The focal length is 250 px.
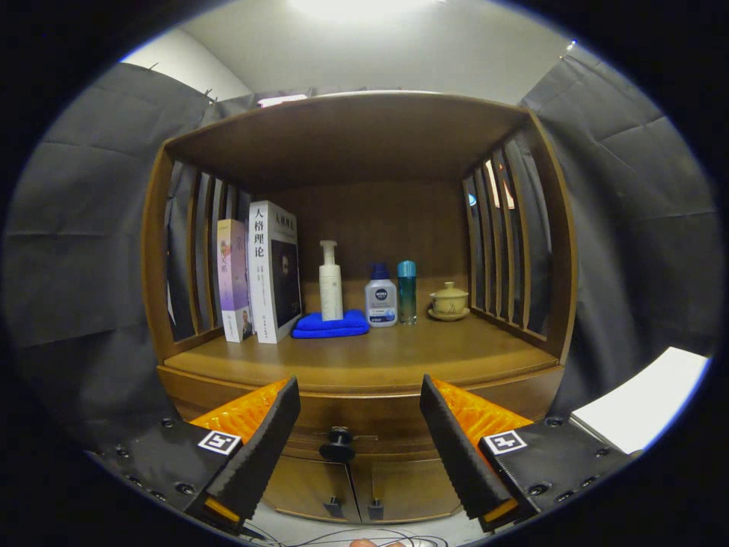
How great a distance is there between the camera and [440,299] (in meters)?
0.478

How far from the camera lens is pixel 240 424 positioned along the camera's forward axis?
80 mm

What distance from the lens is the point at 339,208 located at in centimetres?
58.1

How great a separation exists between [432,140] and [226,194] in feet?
1.370

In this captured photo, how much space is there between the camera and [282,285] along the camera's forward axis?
43.2cm

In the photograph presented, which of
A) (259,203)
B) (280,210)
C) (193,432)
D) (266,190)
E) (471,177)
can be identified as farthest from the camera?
(266,190)

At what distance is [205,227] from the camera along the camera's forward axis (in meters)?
0.387

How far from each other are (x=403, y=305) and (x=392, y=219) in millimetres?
238

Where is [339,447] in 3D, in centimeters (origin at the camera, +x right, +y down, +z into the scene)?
(-2.6, 20.2, 19.2)

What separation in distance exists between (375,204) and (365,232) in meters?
0.081

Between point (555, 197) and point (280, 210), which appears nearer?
point (555, 197)

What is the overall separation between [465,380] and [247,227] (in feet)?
1.451

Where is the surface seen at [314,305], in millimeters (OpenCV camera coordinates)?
(-119, 88, 580)

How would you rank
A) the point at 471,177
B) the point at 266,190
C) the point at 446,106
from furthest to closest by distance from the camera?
the point at 266,190, the point at 471,177, the point at 446,106

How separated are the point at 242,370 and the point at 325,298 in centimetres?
24.0

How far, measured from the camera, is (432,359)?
29.0 centimetres

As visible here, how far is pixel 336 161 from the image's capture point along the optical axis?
0.435 m

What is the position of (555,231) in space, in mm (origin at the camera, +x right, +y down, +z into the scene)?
(231, -62, 232)

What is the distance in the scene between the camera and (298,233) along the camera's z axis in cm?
58.5

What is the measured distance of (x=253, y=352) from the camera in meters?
0.333

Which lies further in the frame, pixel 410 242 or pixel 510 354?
pixel 410 242

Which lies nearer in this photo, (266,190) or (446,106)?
(446,106)

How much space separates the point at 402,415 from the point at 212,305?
380 millimetres
